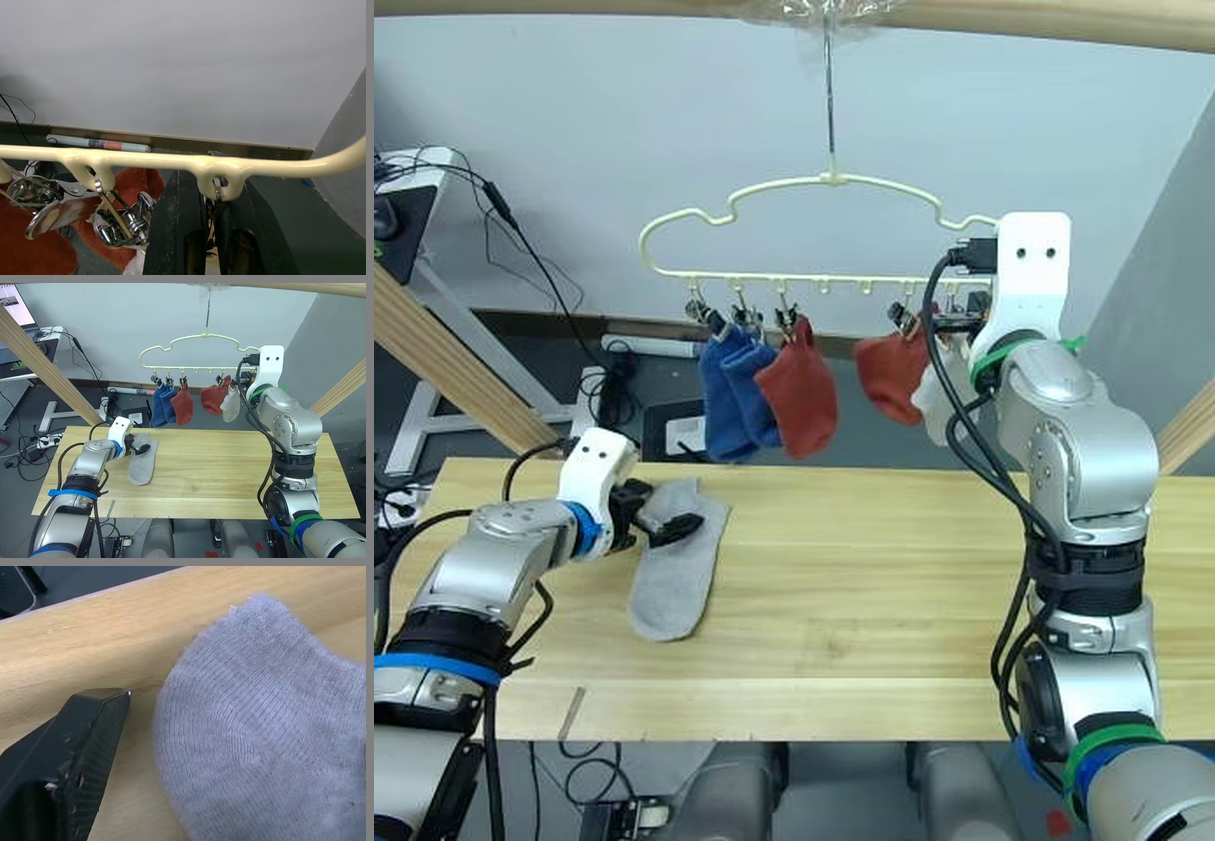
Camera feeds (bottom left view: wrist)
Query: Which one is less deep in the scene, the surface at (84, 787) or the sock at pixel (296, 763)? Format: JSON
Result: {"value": "surface at (84, 787)"}
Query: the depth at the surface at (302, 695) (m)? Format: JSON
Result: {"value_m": 0.109}
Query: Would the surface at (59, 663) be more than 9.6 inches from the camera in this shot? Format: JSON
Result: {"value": false}
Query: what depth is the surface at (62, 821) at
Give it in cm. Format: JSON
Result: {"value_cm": 6.7}
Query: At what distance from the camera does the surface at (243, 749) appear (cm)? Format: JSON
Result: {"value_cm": 9.9}
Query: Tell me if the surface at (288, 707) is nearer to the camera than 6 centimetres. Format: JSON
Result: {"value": false}
